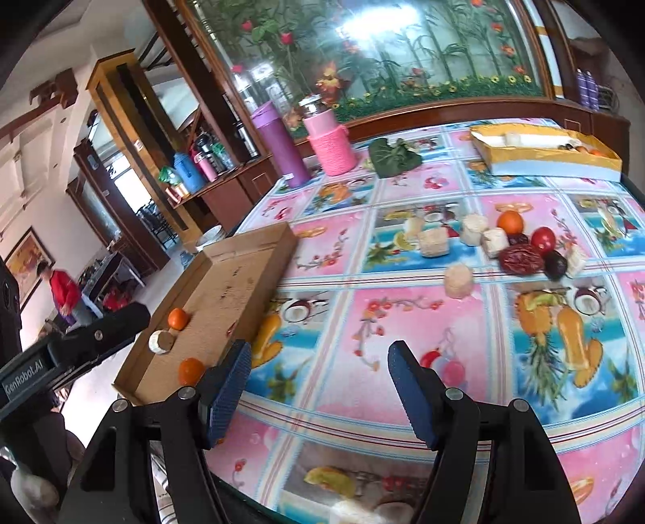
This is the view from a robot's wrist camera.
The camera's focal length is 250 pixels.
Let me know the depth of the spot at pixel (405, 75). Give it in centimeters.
91.6 centimeters
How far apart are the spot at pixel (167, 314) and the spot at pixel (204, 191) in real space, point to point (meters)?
1.523 meters
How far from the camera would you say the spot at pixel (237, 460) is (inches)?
6.1 inches
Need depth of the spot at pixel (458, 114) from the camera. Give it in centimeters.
89.0 centimeters
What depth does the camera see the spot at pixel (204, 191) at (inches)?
62.1 inches
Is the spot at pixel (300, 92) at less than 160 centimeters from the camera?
Yep
